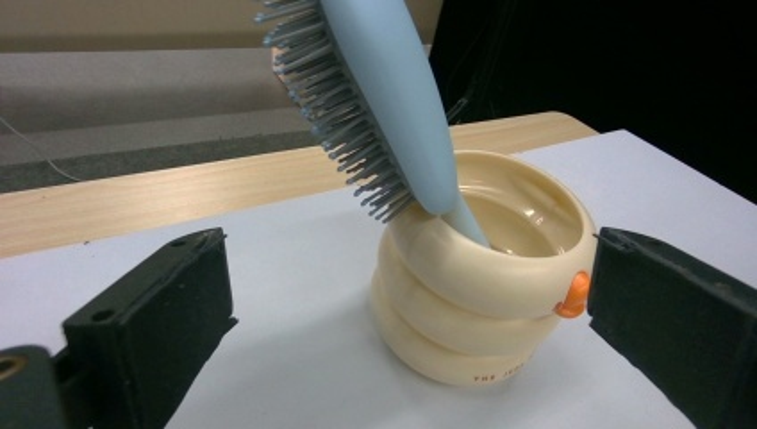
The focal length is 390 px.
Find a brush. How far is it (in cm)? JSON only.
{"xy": [350, 59], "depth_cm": 11.3}
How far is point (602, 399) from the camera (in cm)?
22.8
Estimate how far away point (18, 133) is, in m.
1.338
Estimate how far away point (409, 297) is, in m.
0.189
